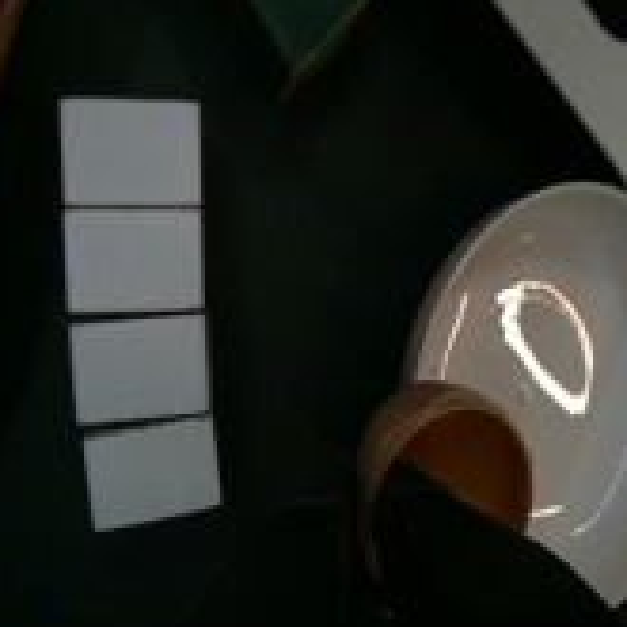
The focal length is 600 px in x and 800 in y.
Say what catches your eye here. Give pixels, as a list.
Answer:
- white pan (594, 351)
- egg shell (450, 465)

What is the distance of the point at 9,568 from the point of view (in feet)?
0.614

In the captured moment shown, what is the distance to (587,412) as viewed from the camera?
0.672ft

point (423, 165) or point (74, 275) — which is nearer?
point (74, 275)

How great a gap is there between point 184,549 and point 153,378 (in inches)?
2.23

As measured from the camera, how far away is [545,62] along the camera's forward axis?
17.4 centimetres

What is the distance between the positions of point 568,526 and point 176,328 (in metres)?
0.143

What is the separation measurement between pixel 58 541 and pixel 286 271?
3.88 inches

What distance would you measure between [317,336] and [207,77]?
2.76 inches

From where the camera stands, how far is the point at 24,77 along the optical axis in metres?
0.181

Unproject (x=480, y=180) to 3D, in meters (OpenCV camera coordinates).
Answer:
(0.057, -0.034, 0.207)

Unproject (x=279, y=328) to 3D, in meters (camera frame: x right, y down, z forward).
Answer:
(-0.011, 0.004, 0.198)

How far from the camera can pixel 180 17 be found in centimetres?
18.8

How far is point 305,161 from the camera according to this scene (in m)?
0.197

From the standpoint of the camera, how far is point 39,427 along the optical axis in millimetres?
187

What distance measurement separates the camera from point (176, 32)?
0.188 metres
